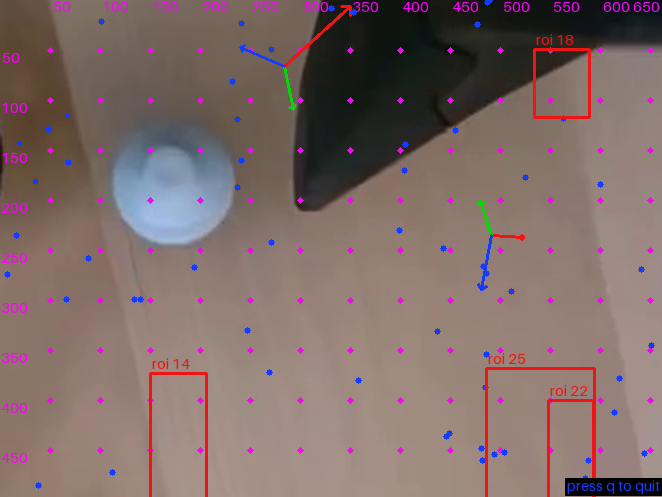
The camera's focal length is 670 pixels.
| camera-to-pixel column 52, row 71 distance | 11.7 cm |
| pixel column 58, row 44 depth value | 11.7 cm |
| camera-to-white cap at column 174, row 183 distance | 8.6 cm |
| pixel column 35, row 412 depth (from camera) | 11.8 cm |
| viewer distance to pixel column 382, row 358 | 13.1 cm |
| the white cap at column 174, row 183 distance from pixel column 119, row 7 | 5.1 cm |
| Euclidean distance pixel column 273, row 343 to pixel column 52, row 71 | 6.6 cm |
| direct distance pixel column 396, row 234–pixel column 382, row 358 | 2.4 cm |
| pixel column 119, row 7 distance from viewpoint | 11.8 cm |
